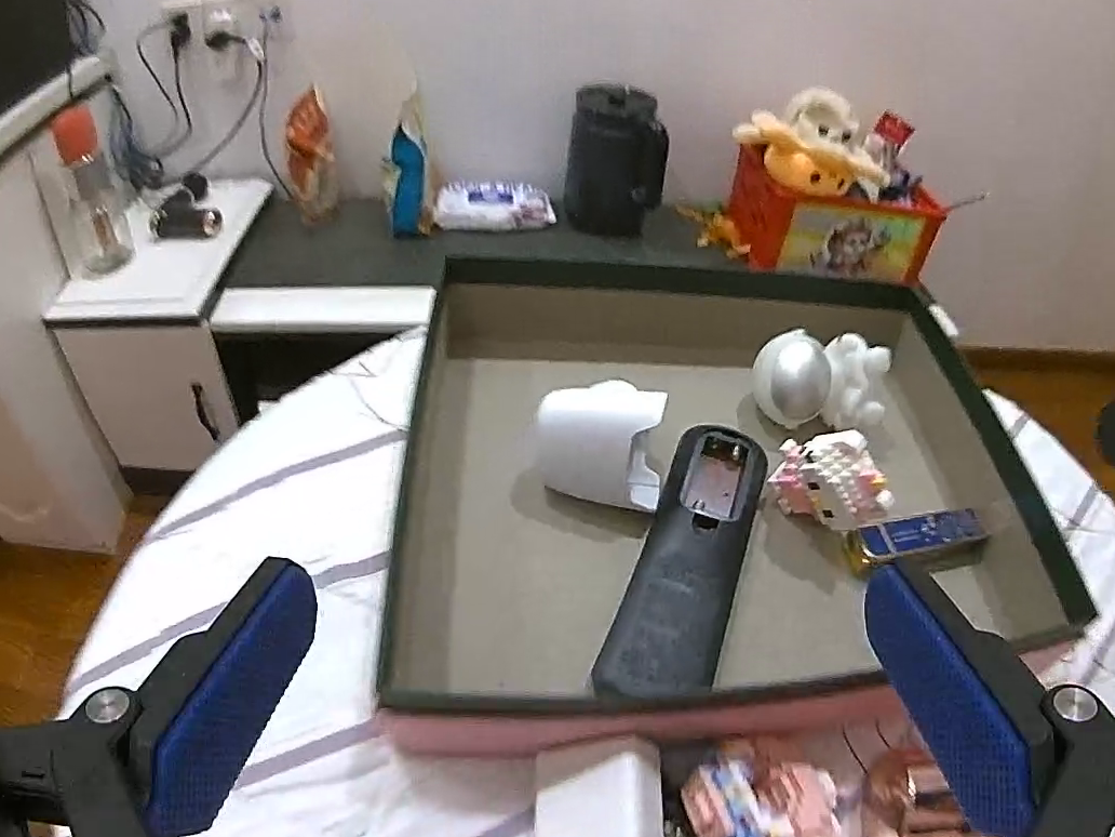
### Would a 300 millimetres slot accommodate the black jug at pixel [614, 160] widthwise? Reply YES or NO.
YES.

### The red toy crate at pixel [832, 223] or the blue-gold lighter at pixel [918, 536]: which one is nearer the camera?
The blue-gold lighter.

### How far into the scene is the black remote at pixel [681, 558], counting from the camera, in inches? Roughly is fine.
10 inches.

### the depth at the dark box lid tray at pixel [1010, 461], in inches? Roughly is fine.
11 inches.

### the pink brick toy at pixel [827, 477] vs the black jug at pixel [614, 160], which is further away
The black jug.

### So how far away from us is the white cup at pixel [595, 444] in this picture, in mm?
273 millimetres.

